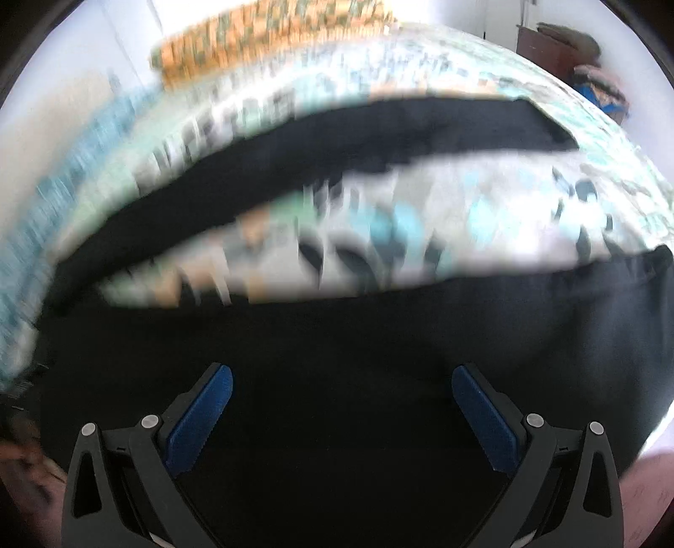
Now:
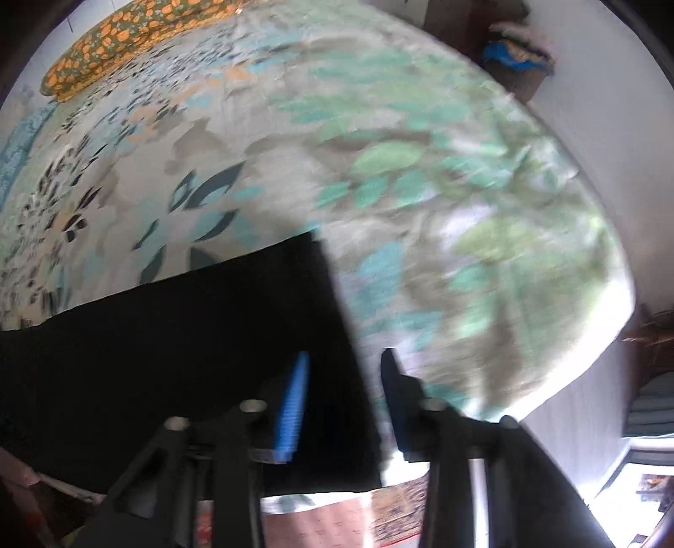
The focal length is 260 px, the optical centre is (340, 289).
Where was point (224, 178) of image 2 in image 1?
[586, 186]
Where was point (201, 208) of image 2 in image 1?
[590, 204]
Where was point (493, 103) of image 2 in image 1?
[649, 166]
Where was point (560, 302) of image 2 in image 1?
out of view
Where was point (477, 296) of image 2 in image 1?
out of view
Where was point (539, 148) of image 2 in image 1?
out of view
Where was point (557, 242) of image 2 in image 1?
out of view
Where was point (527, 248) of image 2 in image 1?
out of view
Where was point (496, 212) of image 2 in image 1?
out of view
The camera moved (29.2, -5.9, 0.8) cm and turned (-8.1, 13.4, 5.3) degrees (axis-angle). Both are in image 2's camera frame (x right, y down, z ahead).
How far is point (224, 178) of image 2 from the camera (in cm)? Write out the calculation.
In image 1: (586, 186)
Lens distortion: too large to triangulate
Depth ≈ 18.1 cm
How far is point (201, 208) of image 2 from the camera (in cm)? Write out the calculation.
In image 1: (590, 204)
Lens distortion: too large to triangulate
Depth ≈ 17.2 cm
